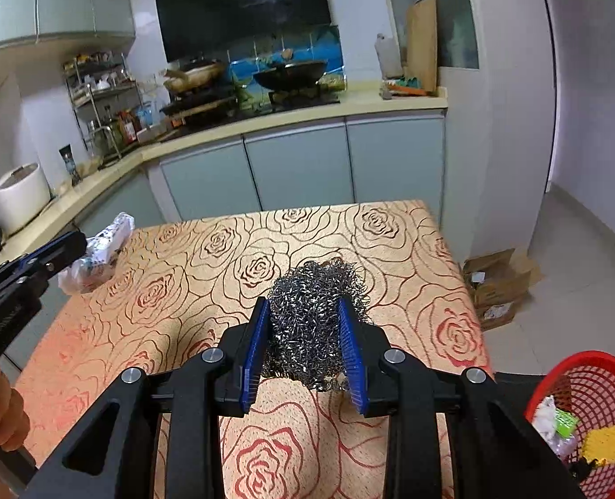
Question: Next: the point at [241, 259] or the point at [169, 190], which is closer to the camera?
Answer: point at [241, 259]

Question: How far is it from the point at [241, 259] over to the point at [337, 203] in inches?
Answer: 28.0

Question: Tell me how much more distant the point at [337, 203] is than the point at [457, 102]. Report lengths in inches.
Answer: 12.9

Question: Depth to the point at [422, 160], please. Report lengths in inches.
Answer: 36.9

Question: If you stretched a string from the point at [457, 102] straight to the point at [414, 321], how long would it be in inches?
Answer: 32.7

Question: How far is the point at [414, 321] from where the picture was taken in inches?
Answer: 10.2

